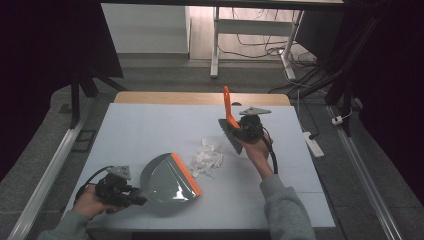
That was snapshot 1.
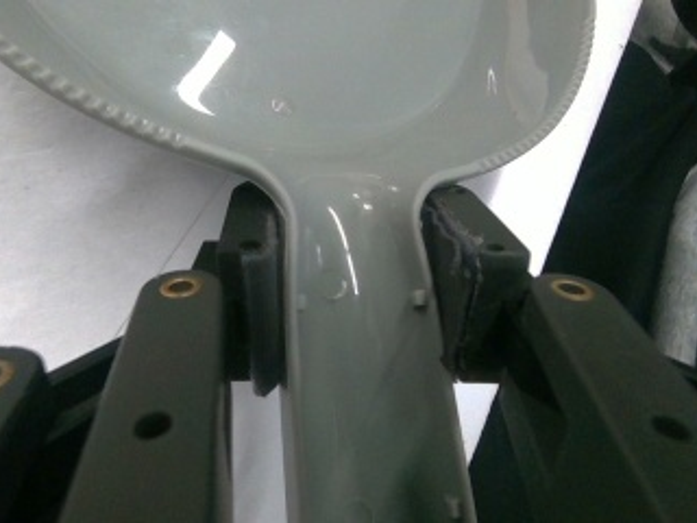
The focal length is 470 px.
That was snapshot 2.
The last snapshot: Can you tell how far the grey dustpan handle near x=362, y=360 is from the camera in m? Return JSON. {"value_m": 0.082}
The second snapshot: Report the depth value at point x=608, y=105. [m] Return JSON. {"value_m": 0.333}
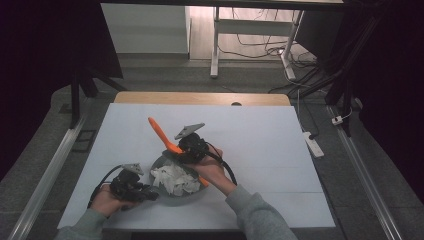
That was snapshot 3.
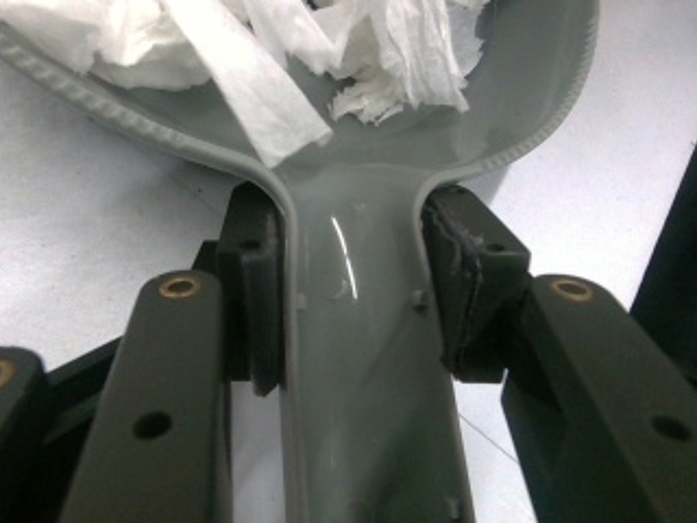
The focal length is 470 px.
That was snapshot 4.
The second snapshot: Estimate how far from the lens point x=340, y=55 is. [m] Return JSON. {"value_m": 0.125}
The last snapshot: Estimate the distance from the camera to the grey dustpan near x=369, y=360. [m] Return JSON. {"value_m": 0.081}
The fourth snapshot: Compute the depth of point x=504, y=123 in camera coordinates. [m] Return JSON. {"value_m": 0.120}
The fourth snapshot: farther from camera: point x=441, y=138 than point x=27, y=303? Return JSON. {"value": true}
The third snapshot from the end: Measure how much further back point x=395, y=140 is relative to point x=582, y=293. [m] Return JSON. {"value_m": 0.040}
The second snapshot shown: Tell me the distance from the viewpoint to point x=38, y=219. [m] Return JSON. {"value_m": 0.112}
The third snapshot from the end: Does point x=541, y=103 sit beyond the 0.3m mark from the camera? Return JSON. {"value": false}
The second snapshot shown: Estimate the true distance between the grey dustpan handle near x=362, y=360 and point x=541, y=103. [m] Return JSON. {"value_m": 0.087}
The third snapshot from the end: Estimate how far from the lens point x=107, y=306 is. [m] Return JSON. {"value_m": 0.113}
